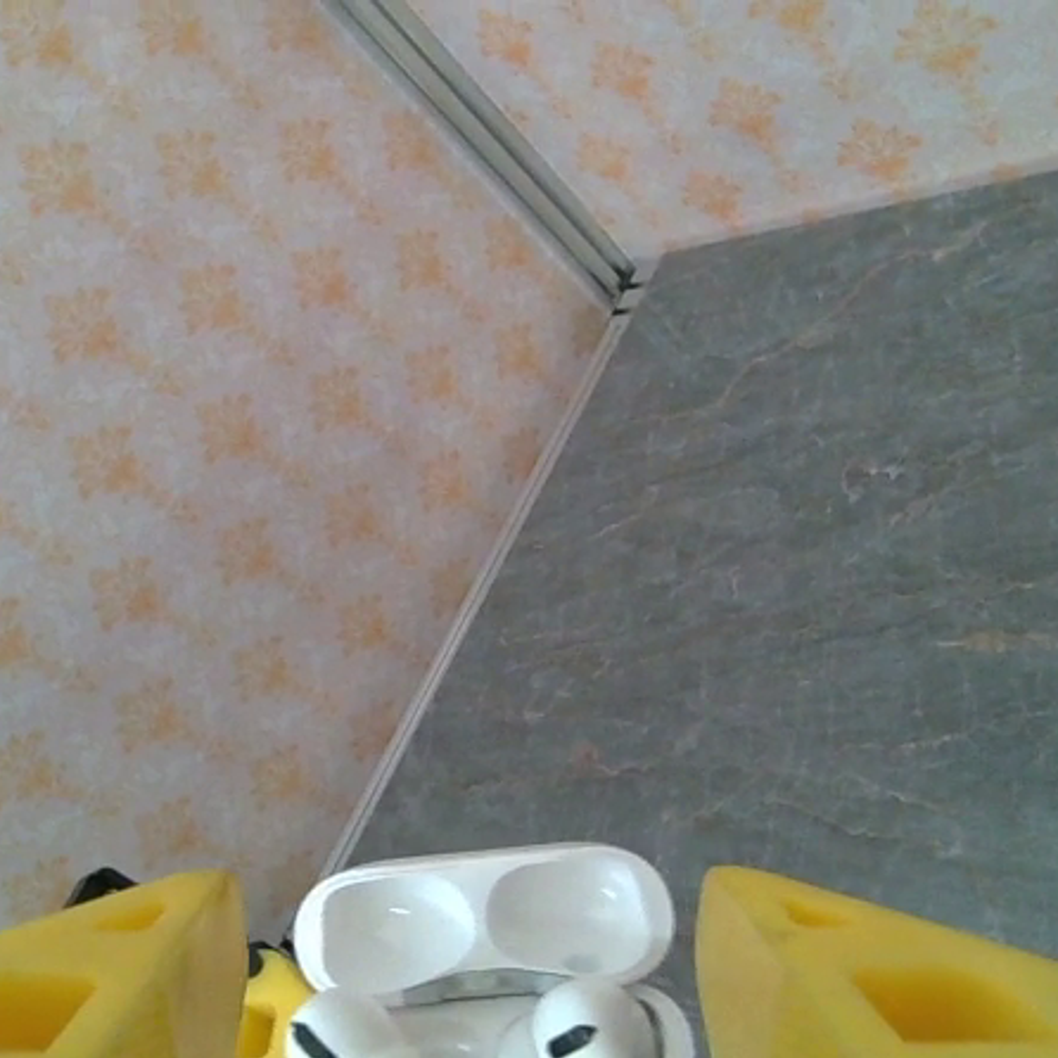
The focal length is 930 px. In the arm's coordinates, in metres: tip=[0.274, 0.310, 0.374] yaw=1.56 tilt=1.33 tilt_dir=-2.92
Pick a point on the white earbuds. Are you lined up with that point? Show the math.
White earbuds: pixel (591, 1037)
Going straight down, the gripper lands: right of the image
Offset right in the image ≈ -0.024 m
Offset up in the image ≈ 0.005 m
Image right, in the arm's axes = (cos(yaw), sin(yaw)) = (cos(1.56), sin(1.56)) = (0.011, 1.000)
Image up, in the arm's axes = (-sin(yaw), cos(yaw)) = (-1.000, 0.011)
Move = offset right × image right + offset up × image up = -0.024 × (0.011, 1.000) + 0.005 × (-1.000, 0.011) = (-0.005, -0.024) m
Target = tip + move = (0.274, 0.310) + (-0.005, -0.024) = (0.269, 0.286) m
Length of the move = √((-0.005)² + (-0.024)²) = 0.025 m
Lined up (within 0.02 m)? 0.025 ≥ 0.02, so no
